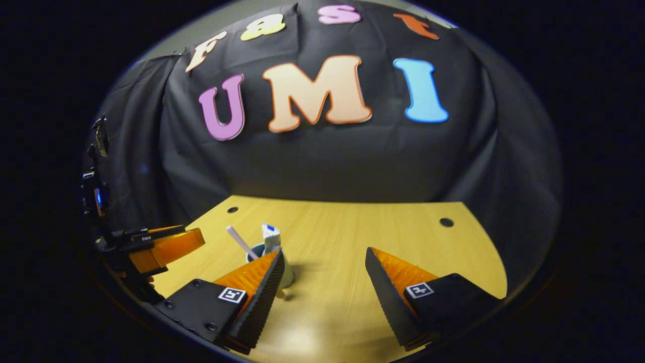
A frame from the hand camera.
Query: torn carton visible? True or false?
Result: false
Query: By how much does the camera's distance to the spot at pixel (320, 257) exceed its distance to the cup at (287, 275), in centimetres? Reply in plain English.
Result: The distance from the camera to the spot at pixel (320, 257) exceeds that to the cup at (287, 275) by 9 cm.
